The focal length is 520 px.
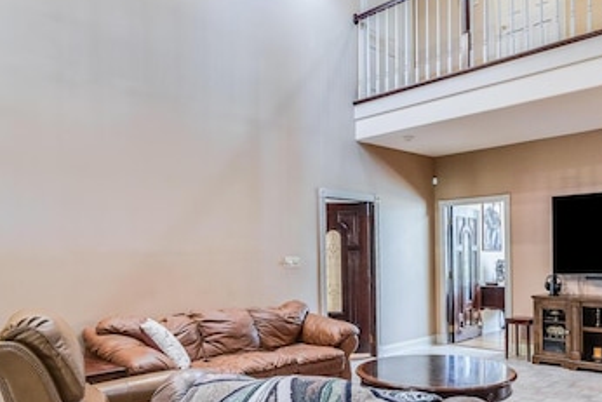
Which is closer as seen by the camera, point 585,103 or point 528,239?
point 585,103

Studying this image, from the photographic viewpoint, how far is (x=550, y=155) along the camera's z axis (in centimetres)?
634

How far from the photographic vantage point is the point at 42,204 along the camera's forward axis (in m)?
4.03

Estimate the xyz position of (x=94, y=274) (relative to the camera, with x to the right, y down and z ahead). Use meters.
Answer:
(-1.67, 0.61, 4.22)

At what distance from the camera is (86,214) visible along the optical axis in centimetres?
422

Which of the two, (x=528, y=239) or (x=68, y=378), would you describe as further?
(x=528, y=239)

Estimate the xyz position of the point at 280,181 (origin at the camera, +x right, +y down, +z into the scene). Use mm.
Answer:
(-208, -183, 5618)

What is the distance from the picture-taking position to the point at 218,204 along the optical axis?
5.08 metres

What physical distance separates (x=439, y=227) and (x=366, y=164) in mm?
1676

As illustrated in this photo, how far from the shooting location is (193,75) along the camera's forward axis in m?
5.06

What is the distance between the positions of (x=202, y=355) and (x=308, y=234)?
2.04 m

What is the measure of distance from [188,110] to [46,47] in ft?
4.06

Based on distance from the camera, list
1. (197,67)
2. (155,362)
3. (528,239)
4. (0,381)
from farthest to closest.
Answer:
(528,239)
(197,67)
(155,362)
(0,381)

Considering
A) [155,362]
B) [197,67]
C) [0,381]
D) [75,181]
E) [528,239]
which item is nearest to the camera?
[0,381]

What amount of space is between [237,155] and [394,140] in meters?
2.13

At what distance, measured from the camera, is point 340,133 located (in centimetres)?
628

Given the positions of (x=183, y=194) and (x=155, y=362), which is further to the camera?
(x=183, y=194)

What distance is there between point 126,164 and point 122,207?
0.37 meters

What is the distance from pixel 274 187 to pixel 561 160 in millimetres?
3526

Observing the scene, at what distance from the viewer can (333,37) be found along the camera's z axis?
6.37 metres

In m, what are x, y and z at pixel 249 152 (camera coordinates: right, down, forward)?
(-0.52, -0.47, 5.39)

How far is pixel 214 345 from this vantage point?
171 inches

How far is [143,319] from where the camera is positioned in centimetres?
422
